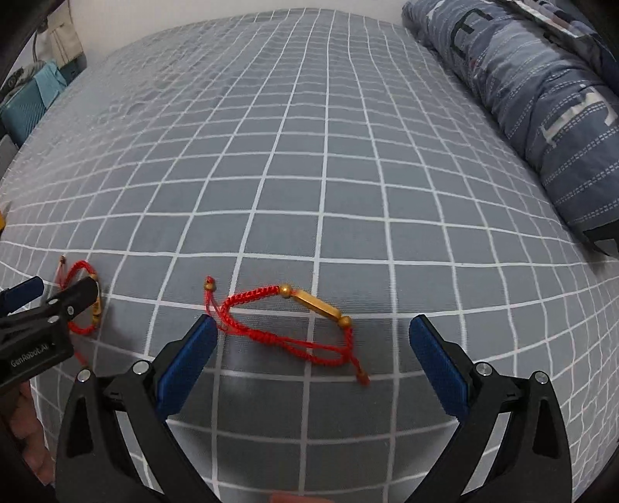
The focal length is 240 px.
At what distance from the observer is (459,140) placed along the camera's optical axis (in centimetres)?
25.3

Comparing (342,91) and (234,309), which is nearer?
(234,309)

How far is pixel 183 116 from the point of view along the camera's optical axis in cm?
24.2

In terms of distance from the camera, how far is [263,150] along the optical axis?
206mm

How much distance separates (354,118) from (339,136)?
4.9 cm

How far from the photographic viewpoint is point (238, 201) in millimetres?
172

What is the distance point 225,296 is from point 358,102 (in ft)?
0.95

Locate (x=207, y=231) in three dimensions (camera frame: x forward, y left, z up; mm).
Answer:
(156, 77, 15)

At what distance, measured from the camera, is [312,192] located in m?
0.18

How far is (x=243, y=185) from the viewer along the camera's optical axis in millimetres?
180

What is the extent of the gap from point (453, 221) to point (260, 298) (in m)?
0.16

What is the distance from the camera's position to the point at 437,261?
0.505ft

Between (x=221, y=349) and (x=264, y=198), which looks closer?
(x=221, y=349)

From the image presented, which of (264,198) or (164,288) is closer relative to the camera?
(164,288)

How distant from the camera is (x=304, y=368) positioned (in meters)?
0.12

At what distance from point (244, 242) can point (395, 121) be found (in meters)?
0.24

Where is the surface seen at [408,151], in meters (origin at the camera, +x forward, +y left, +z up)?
(0.221, -0.097, 0.106)
